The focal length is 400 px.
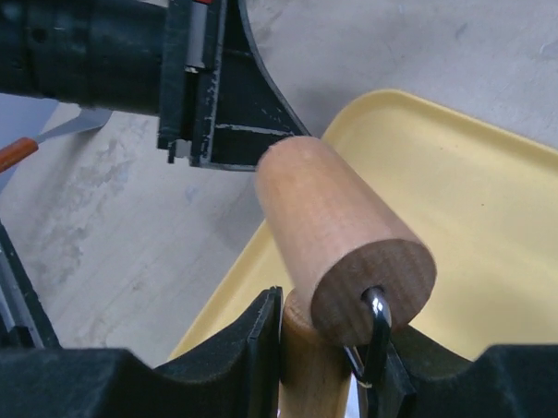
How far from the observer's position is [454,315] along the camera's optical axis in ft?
0.620

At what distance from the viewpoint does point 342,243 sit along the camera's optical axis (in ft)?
0.274

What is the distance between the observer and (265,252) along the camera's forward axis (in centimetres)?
27.4

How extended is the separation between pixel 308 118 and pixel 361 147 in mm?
56

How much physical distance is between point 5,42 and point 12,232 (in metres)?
0.393

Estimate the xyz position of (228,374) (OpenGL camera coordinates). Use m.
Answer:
(-0.008, -0.026, -0.063)

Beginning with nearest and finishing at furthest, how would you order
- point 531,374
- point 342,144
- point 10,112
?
point 531,374, point 342,144, point 10,112

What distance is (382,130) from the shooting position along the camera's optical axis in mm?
250

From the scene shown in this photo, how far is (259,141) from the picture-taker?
0.236 metres

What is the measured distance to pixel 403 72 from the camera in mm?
258

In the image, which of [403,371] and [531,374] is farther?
[403,371]

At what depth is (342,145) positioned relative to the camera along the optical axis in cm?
26.5

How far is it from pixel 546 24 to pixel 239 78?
17.6cm

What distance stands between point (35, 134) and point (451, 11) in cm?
56.3

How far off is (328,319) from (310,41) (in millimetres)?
283

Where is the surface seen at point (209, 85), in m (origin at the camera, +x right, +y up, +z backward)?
(-0.034, 0.062, -0.207)

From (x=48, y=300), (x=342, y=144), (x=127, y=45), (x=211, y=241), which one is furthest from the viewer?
(x=48, y=300)

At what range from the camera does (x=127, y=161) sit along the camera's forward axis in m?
0.418

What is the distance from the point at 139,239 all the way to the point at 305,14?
0.782ft

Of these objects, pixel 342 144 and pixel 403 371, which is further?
pixel 342 144

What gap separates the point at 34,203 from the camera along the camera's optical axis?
1.658 ft

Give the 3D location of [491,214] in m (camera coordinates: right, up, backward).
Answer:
(0.109, -0.003, -0.194)
